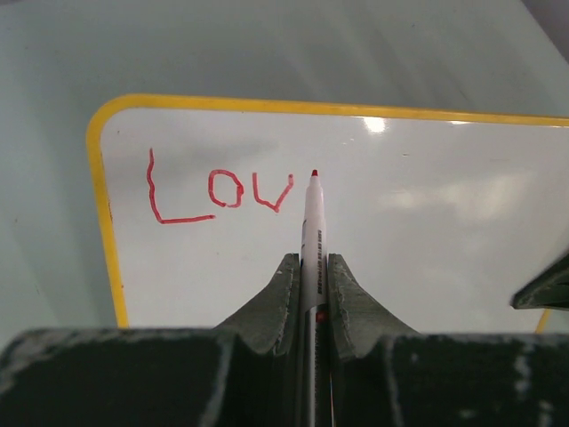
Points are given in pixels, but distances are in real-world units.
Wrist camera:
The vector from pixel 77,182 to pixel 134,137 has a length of 236 millimeters.
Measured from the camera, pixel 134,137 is 189 millimeters away.
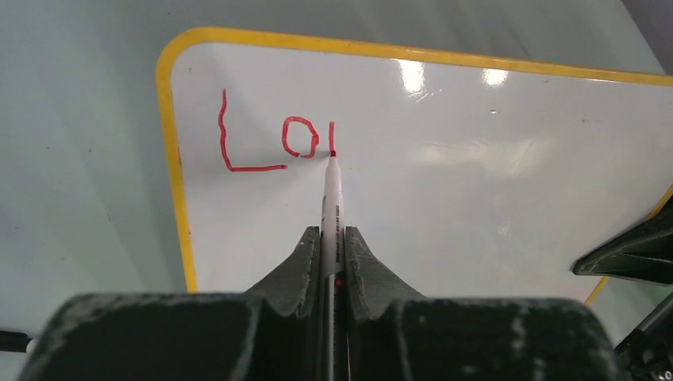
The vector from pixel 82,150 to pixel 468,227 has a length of 346 millimeters.
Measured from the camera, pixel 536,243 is 261 millimeters away.
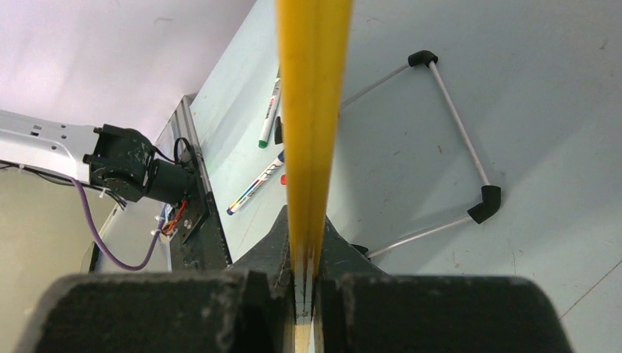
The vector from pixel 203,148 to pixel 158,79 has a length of 265 millimeters.
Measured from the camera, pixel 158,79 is 727 millimeters away.
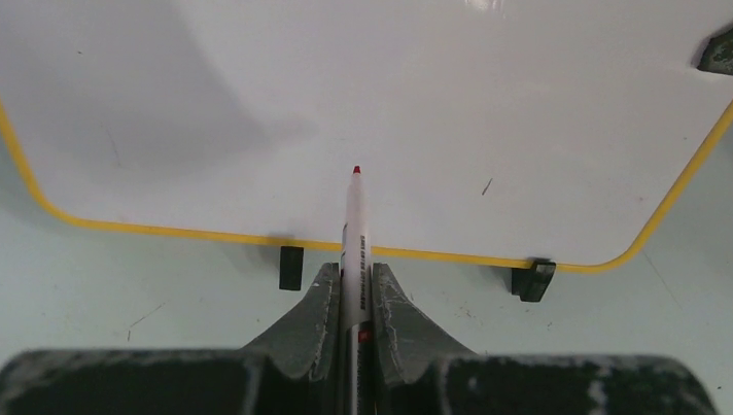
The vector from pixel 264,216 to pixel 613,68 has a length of 188 millimeters.
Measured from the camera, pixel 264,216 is 250 millimeters away.
